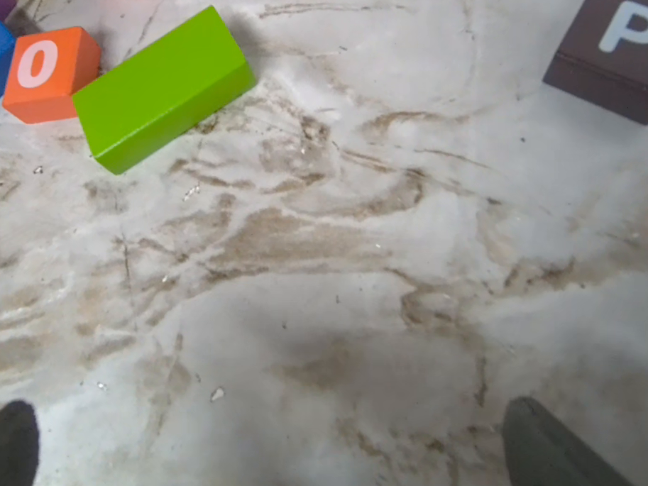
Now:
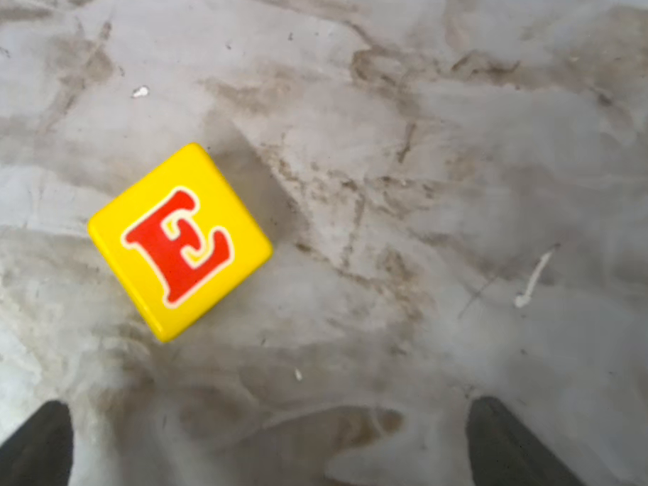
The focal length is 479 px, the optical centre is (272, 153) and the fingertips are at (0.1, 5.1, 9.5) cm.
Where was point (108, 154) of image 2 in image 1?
[201, 467]
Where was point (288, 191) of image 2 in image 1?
[375, 468]
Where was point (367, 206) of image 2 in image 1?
[461, 467]
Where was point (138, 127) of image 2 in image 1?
[222, 431]
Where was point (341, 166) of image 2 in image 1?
[421, 426]
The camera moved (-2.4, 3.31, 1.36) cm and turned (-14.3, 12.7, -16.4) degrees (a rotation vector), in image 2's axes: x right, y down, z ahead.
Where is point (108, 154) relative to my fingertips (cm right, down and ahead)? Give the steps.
In image 1: (201, 467)
Lens distortion: small, but non-square pixels can throw off triangulation
Depth by eye ≈ 12.1 cm
Right of the camera = (x − centre x) × depth / focal length = (108 − 272) × 12.1 / 479 = -4.1 cm
Down from the camera = (y − centre y) × depth / focal length = (154 − 153) × 12.1 / 479 = 0.0 cm
From the fingertips = (right, down, depth) − fingertips = (-4.1, 0.0, 12.1) − (0.1, 5.1, 9.5) = (-4.2, -5.1, 2.6) cm
Between the fingers? no
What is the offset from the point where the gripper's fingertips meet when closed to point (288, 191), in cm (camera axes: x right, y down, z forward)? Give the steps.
In image 1: (375, 468)
Lens distortion: small, but non-square pixels can throw off triangulation
Depth by eye ≈ 12.2 cm
Right of the camera = (x − centre x) × depth / focal length = (288 − 272) × 12.2 / 479 = 0.4 cm
Down from the camera = (y − centre y) × depth / focal length = (191 − 153) × 12.2 / 479 = 1.0 cm
From the fingertips = (right, down, depth) − fingertips = (0.4, 1.0, 12.2) − (0.1, 5.1, 9.5) = (0.3, -4.1, 2.7) cm
Between the fingers? no
